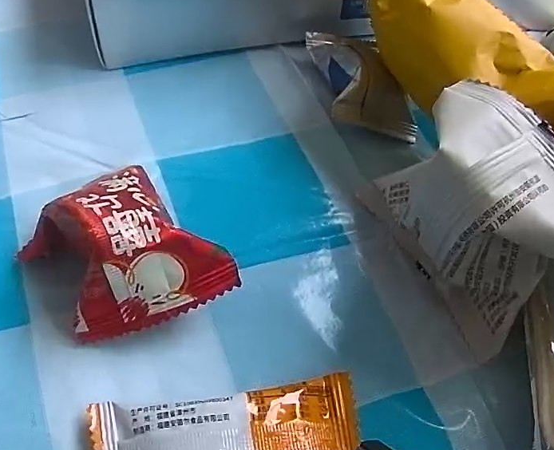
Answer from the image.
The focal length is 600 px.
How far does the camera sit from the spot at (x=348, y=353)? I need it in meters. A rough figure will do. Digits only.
0.18
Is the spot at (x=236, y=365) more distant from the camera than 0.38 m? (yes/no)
No
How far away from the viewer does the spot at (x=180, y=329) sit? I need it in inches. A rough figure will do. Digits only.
7
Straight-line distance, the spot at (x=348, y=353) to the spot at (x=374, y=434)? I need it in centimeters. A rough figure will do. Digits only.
3
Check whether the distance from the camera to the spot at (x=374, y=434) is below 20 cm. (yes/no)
Yes
